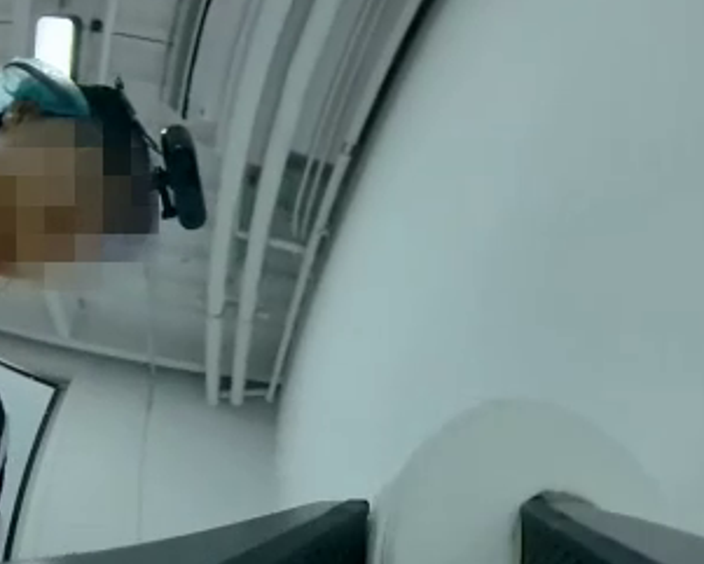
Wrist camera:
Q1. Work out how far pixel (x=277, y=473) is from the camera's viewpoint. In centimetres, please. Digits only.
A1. 203.5

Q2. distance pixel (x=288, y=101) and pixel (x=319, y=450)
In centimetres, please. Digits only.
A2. 118.5

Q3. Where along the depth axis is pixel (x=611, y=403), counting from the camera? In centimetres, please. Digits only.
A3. 18.8

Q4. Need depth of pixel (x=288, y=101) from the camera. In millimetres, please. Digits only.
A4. 1256

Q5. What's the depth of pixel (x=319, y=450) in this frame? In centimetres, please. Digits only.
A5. 102.3

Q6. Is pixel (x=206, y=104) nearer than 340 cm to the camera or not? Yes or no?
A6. Yes.

